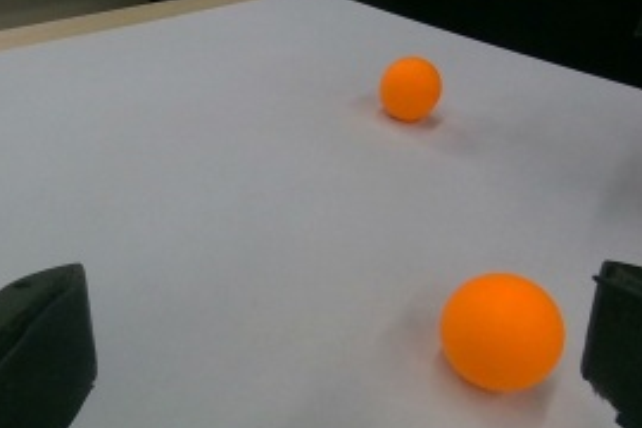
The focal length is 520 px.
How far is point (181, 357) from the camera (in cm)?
18.3
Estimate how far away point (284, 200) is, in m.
0.262
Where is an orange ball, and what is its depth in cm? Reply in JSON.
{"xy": [500, 324], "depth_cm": 16.5}
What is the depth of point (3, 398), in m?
0.064
